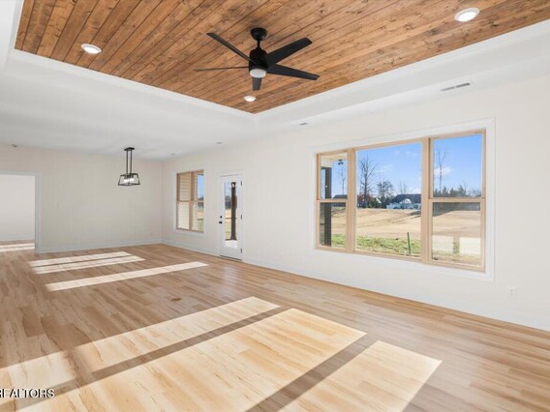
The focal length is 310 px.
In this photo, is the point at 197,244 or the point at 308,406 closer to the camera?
the point at 308,406

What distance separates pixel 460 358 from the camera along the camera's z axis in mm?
2746

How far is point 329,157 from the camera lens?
5.62m

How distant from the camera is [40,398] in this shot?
2.14m

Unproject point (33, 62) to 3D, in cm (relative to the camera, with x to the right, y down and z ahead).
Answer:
(-269, -160, 341)

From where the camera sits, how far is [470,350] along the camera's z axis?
9.48ft

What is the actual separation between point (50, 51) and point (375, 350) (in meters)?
4.53

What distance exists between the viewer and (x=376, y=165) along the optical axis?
5.07 m

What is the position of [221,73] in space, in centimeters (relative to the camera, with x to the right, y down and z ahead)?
(-67, -166, 384)

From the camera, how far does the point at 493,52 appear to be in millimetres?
3145

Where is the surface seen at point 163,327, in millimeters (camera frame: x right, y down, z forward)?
(-1244, 1353, 3404)

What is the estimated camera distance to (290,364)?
2.65m

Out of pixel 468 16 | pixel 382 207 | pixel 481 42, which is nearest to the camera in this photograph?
pixel 468 16

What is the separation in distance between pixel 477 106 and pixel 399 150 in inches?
47.0

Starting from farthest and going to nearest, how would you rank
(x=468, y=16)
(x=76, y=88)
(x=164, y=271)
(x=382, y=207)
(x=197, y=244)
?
(x=197, y=244) > (x=164, y=271) > (x=382, y=207) > (x=76, y=88) > (x=468, y=16)

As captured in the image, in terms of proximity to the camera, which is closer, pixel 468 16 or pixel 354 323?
pixel 468 16

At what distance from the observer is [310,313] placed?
3822mm

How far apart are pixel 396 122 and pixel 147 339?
169 inches

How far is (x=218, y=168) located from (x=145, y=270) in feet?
10.0

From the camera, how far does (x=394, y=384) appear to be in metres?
2.35

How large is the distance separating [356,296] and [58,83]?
477 centimetres

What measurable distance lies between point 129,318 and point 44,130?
14.9ft

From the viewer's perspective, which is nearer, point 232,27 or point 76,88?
point 232,27
